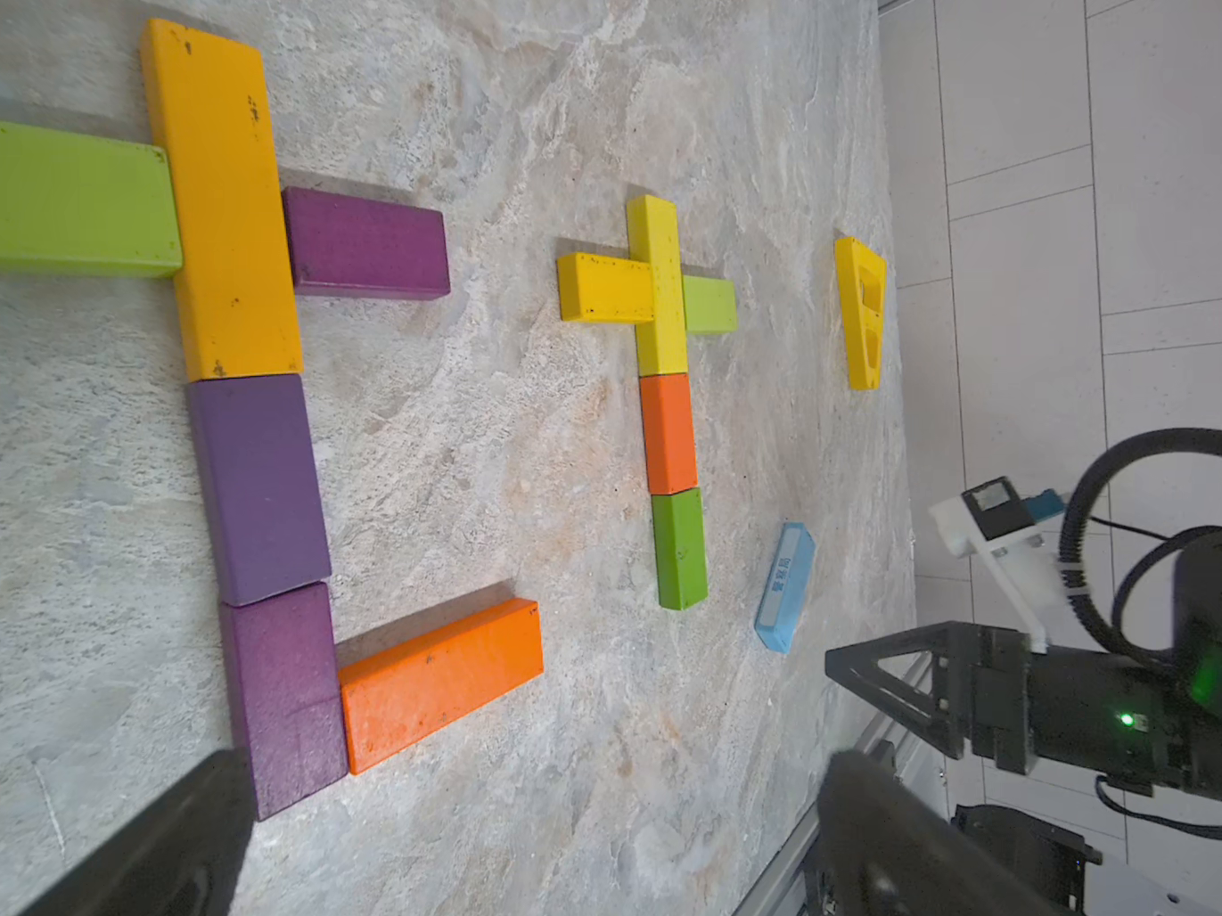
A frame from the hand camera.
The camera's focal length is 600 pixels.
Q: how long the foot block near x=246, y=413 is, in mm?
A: 58 millimeters
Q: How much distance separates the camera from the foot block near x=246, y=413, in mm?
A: 169 millimeters
